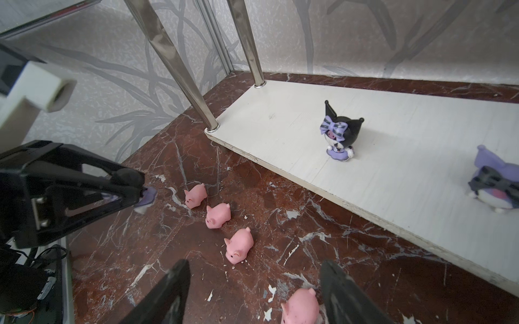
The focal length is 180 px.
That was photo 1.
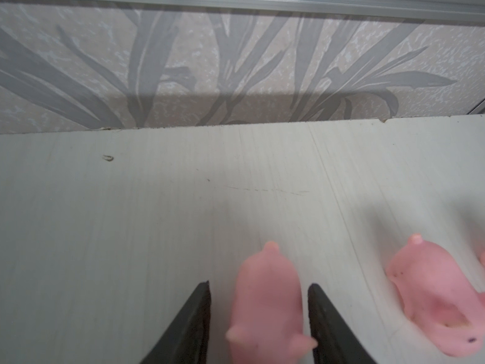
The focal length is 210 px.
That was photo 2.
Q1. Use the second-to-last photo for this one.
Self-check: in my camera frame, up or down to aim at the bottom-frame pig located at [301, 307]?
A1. down

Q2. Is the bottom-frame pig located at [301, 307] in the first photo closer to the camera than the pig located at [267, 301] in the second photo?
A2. no

